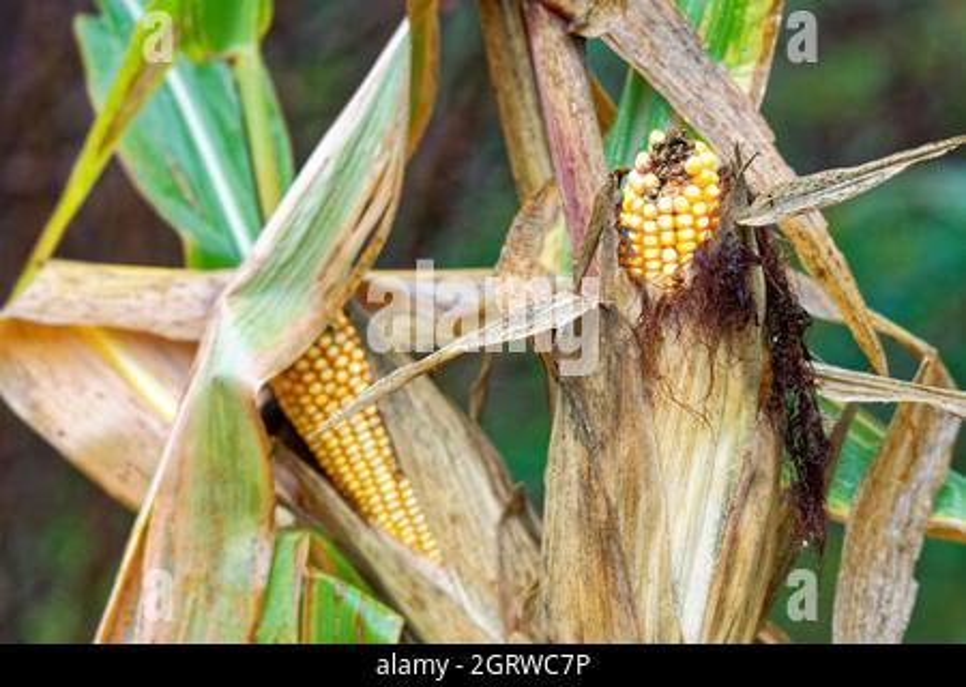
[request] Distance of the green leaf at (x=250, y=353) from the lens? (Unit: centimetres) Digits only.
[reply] 83.6
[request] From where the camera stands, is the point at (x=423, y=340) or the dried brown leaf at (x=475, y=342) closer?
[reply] dried brown leaf at (x=475, y=342)
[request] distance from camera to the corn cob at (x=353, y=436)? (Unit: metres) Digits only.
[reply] 0.868
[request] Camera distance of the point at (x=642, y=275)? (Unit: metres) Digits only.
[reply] 0.736
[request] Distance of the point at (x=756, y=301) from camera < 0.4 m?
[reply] no
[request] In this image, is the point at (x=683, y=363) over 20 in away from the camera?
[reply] yes
